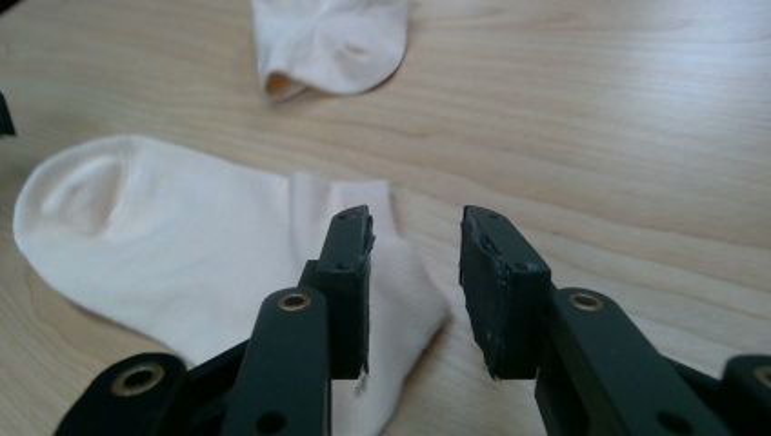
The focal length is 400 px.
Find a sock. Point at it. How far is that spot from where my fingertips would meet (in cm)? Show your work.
Where the fingertips would meet: pixel (416, 240), depth: about 11.2 cm
Sock: pixel (330, 42), depth: about 20.3 cm
Forward = object depth - fingertip depth = 20.3 - 11.2 = 9.1 cm
Right of the fingertips: about -3.7 cm
Down from the fingertips: about -9.7 cm
Straight-line distance = sqrt(forward^2 + right^2 + down^2) = sqrt(9.1^2 + (-3.7)^2 + (-9.7)^2) = 13.8 cm
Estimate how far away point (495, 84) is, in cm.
18.0
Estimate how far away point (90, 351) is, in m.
0.151
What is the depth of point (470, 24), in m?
0.209
